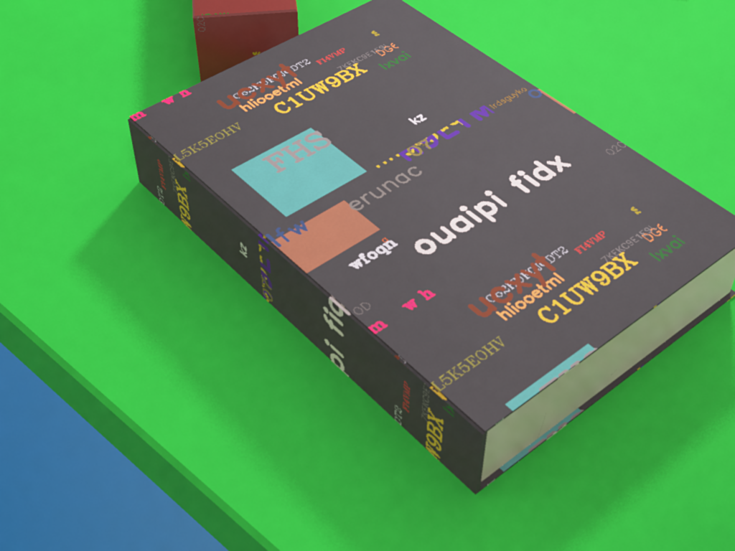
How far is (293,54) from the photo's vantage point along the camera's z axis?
500 millimetres

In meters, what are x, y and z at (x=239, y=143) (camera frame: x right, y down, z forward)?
(-0.050, -0.052, 0.460)

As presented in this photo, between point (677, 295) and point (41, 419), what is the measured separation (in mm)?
979

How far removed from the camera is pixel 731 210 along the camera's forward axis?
485 millimetres

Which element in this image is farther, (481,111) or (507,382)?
(481,111)

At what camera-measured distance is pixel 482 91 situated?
19.01 inches

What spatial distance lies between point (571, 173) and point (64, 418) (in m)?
0.935

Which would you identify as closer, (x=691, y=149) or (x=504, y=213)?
(x=504, y=213)

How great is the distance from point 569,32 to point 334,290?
23.3 centimetres

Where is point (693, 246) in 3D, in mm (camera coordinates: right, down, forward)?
(117, -10, 421)

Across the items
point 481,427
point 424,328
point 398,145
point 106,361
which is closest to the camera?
point 481,427

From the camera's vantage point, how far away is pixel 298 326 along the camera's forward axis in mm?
438

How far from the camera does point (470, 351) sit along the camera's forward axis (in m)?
0.387

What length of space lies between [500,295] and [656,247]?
6.2 cm

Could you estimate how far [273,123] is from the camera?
469mm

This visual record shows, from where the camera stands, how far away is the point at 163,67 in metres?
0.551

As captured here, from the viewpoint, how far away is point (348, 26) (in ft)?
1.688
